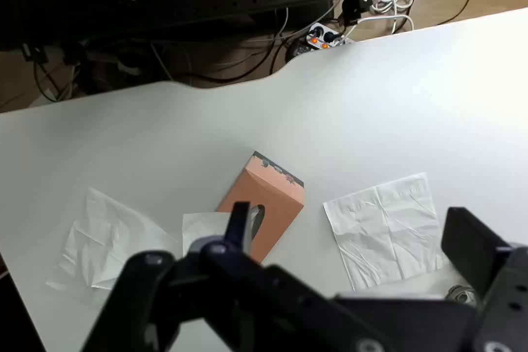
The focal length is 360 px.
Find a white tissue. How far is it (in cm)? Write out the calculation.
Position in the image: (383, 218)
Edges: (338, 247), (437, 219)
Apparent span = sqrt((437 - 338)^2 + (247 - 219)^2) = 103 px
Physical span: about 20.6 cm
Depth = focal length * physical span / apparent span = 360 * 20.6 / 103 = 72.0 cm
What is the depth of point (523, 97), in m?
0.656
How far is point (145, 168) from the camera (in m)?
0.721
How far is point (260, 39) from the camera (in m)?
0.689
